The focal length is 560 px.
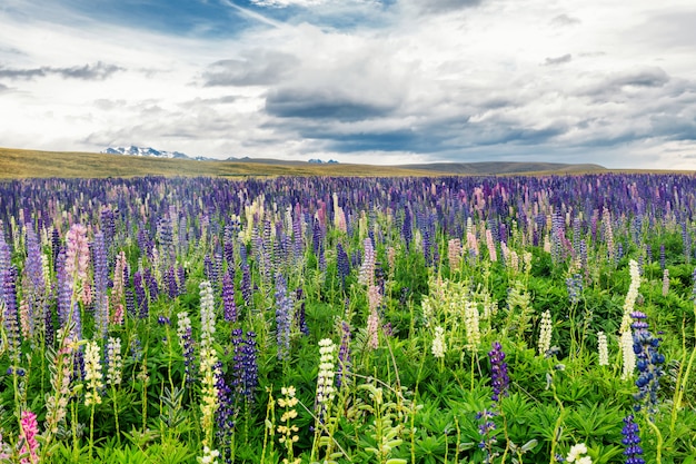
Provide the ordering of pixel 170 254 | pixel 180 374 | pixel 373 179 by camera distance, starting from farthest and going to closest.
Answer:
pixel 373 179, pixel 170 254, pixel 180 374

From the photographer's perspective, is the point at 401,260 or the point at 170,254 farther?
the point at 401,260

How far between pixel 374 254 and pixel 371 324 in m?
1.44

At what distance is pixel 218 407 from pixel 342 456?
0.95 meters

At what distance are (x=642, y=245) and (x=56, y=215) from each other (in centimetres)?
1284

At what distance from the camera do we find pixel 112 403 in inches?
189

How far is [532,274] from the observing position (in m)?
9.61

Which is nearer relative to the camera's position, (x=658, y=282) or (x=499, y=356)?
(x=499, y=356)

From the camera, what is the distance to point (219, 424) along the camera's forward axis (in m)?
3.71

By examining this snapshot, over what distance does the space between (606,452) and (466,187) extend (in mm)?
15271

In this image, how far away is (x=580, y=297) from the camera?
277 inches

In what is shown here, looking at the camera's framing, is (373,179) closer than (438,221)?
No

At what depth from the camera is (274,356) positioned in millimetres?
5289

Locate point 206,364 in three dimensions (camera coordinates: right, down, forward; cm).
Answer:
(-86, 81, 338)

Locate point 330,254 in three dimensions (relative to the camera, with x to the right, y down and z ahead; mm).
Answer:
(-308, 397, 9906)

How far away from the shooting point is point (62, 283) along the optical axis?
5023 millimetres

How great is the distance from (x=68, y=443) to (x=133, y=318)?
2114 mm

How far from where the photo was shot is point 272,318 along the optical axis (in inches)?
237

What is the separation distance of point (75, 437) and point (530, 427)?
10.2 ft

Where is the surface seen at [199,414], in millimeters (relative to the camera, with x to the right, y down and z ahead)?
(-1231, 1512, 4602)

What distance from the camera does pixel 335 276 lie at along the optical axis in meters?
9.50

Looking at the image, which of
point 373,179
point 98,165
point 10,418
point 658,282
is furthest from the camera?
point 98,165

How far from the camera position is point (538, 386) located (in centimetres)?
512
